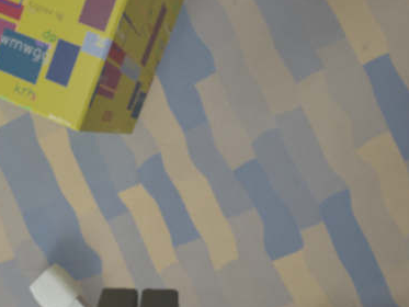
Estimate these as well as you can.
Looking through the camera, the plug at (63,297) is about 14 centimetres away.
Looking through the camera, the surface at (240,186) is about 14 centimetres away.
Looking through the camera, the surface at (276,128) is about 14 centimetres away.
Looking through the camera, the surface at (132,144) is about 14 centimetres away.
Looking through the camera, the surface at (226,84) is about 14 centimetres away.
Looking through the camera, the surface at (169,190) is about 14 centimetres away.
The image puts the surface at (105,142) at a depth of 14 centimetres.
